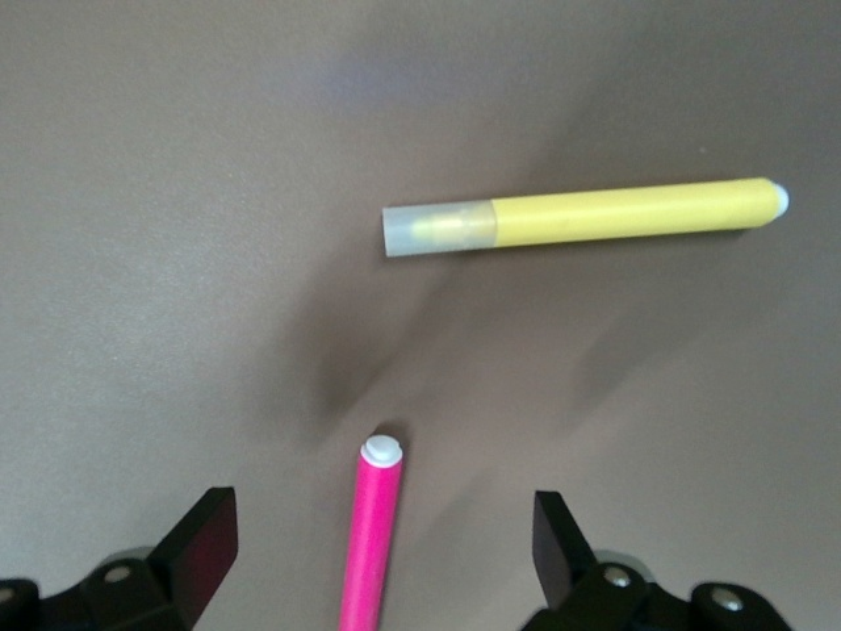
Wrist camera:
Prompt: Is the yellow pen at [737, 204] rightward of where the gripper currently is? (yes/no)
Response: yes

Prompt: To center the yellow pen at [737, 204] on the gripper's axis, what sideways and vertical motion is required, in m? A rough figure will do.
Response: right by 0.11, then up by 0.10

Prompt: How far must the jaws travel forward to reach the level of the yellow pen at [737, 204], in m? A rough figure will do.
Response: 0.01

